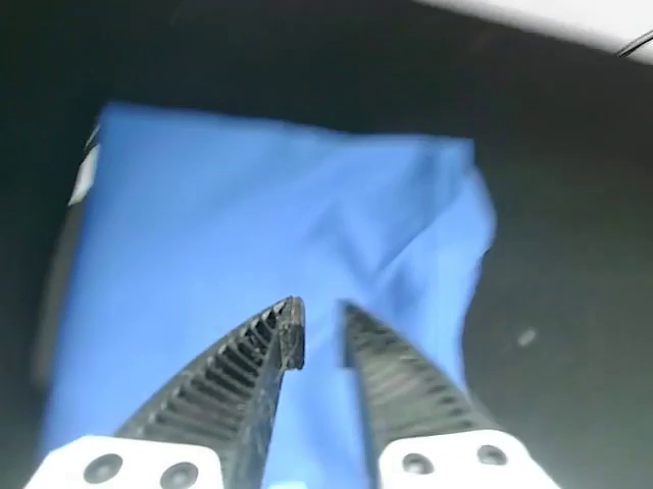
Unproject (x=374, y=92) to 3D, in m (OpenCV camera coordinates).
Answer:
(0.038, -0.102, 0.326)

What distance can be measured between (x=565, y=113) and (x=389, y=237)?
20.1cm

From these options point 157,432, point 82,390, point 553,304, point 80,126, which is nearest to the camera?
point 157,432

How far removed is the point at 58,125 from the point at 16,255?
72 mm

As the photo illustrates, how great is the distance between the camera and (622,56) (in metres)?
0.405

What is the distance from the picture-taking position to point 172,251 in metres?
0.207

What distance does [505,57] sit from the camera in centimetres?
36.5

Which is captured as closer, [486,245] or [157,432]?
[157,432]

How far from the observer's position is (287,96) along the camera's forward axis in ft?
0.997

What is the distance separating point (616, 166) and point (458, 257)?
0.584 feet

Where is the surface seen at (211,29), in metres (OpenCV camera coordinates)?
(-0.069, -0.133, 0.295)

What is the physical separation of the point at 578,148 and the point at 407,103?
0.477 ft

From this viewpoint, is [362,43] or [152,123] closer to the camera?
[152,123]

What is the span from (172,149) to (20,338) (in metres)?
0.118

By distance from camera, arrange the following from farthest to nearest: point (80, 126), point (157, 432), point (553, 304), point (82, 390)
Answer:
1. point (553, 304)
2. point (80, 126)
3. point (82, 390)
4. point (157, 432)

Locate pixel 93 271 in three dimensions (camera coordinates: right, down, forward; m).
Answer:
(-0.097, 0.014, 0.199)

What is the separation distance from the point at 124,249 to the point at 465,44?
29.3cm

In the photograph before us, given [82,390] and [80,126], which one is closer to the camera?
[82,390]

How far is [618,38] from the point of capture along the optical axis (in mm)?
397

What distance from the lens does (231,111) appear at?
11.35 inches

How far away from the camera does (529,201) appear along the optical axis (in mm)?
339

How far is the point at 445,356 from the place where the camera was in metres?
0.281

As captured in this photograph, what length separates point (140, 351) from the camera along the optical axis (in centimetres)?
19.4
